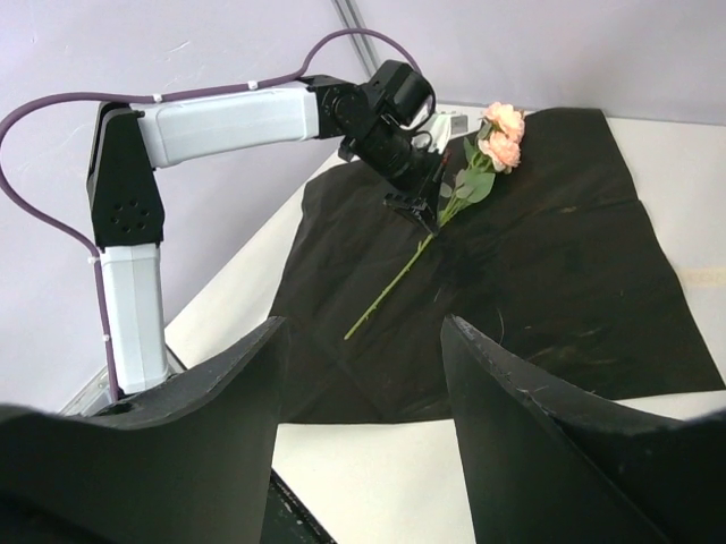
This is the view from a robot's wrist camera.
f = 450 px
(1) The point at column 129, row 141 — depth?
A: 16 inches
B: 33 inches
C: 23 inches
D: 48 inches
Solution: A
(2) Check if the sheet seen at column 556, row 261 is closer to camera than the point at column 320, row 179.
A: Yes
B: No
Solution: A
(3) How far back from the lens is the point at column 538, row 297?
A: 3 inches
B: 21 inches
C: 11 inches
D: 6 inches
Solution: B
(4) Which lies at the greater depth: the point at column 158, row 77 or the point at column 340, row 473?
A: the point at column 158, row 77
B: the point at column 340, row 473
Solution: A
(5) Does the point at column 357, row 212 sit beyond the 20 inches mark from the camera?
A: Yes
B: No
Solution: A
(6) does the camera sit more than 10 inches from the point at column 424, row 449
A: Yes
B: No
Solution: A
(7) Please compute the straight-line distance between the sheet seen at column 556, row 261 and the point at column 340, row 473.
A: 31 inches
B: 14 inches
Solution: B
